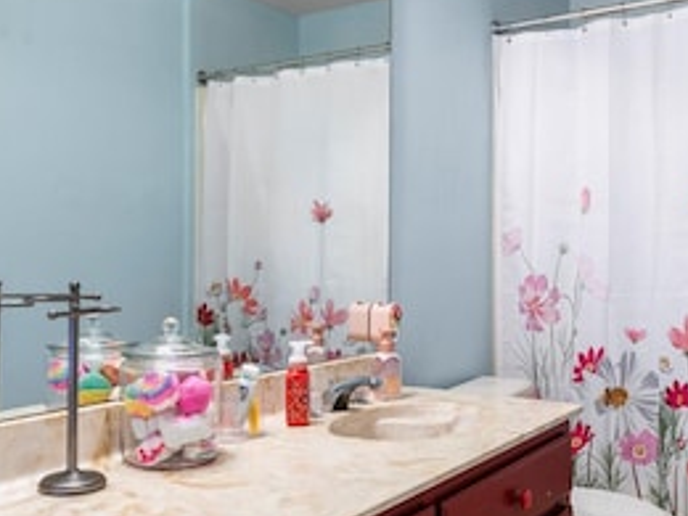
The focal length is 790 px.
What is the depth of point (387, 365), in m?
2.03
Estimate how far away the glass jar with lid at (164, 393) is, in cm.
134.7
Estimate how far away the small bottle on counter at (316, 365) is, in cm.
194.2
